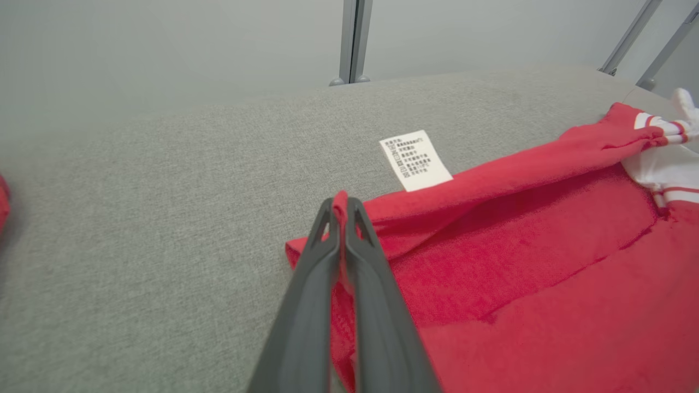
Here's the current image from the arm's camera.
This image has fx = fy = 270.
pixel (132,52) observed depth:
457 mm.
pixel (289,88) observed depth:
609 mm.
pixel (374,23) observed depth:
584 mm.
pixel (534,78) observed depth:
380 mm.
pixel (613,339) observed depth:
127 mm.
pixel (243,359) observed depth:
120 mm.
